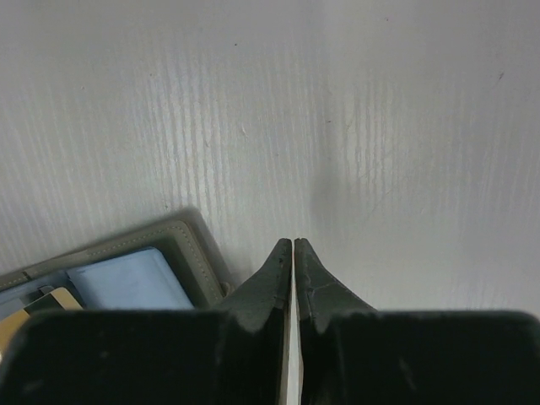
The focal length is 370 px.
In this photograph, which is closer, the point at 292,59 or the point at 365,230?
the point at 292,59

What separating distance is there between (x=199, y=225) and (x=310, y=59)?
0.096 metres

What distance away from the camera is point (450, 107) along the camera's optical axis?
15.7 cm

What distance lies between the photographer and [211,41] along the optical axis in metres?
0.157

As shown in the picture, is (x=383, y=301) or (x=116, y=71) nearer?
(x=116, y=71)

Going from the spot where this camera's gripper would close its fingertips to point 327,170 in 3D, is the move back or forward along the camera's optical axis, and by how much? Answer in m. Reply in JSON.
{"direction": "forward", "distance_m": 0.024}

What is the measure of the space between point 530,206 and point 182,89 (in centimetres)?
17.5

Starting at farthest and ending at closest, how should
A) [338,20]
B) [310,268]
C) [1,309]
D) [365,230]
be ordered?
[1,309]
[365,230]
[338,20]
[310,268]

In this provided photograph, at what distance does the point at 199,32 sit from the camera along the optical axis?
0.512ft

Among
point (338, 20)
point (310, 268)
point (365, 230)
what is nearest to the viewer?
point (310, 268)

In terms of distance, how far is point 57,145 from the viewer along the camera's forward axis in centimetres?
18.1

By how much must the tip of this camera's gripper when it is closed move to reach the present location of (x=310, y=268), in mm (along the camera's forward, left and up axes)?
(-44, -2, -2)

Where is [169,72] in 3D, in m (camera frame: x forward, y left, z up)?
(0.163, 0.044, 0.057)

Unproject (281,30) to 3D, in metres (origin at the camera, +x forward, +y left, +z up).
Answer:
(0.153, -0.005, 0.072)

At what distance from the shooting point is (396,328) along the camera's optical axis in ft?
0.106

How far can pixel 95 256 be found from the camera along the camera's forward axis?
0.195 meters

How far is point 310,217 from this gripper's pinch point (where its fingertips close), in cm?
3.6

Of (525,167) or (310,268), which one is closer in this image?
(310,268)

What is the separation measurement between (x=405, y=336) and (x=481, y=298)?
0.194 metres

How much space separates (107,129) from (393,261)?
15.5 centimetres

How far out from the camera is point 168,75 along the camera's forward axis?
0.538 ft

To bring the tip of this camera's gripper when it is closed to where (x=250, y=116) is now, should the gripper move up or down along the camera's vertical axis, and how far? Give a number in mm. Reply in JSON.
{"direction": "up", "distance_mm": 57}

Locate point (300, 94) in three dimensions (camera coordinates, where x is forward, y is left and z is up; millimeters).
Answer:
(161, -14, 48)

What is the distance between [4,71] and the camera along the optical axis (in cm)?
17.0

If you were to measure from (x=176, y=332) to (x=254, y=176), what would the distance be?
0.146 metres

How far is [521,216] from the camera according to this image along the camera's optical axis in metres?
0.172

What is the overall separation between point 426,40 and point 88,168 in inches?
6.54
